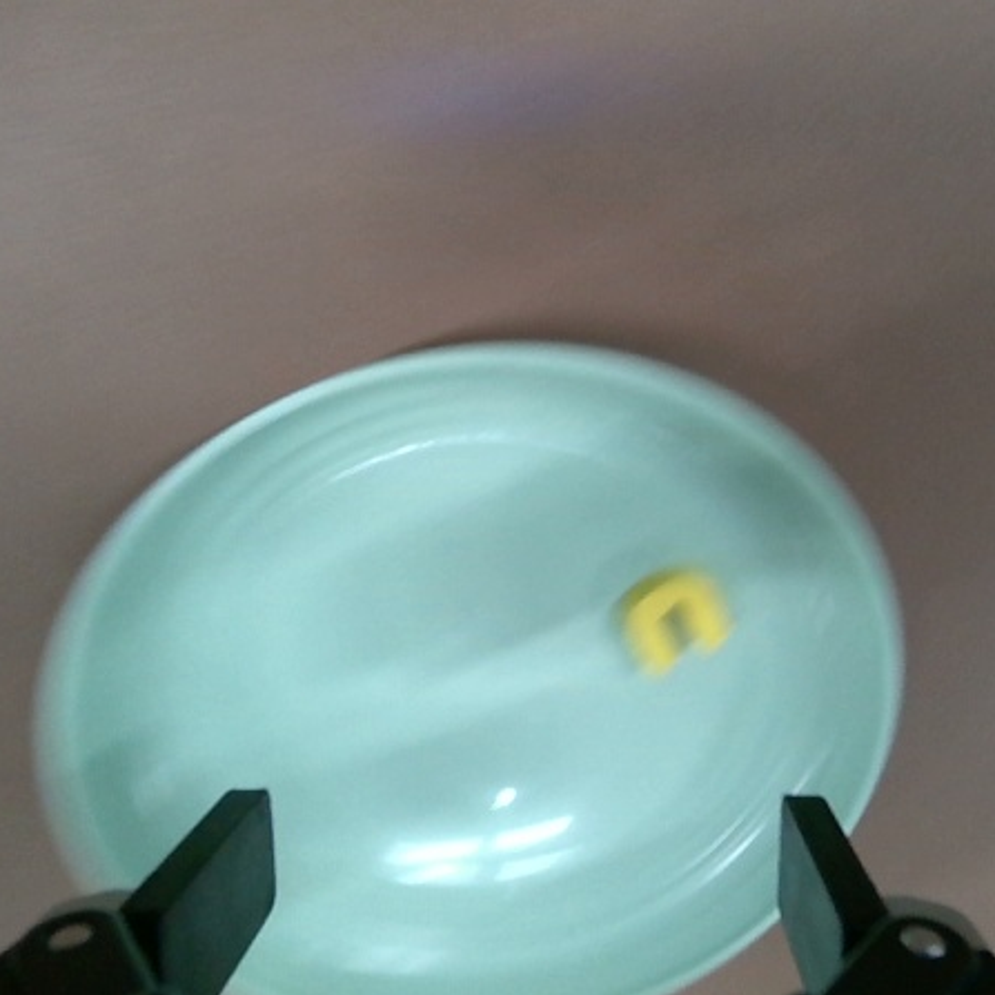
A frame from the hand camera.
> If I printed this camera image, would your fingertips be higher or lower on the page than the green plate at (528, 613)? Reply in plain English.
The fingertips are lower in the camera image.
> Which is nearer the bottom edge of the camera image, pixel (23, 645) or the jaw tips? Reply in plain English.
The jaw tips are nearer the bottom of the camera image than pixel (23, 645).
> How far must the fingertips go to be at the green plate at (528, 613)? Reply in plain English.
Right now, the green plate is 6.1cm from the gripper tips.
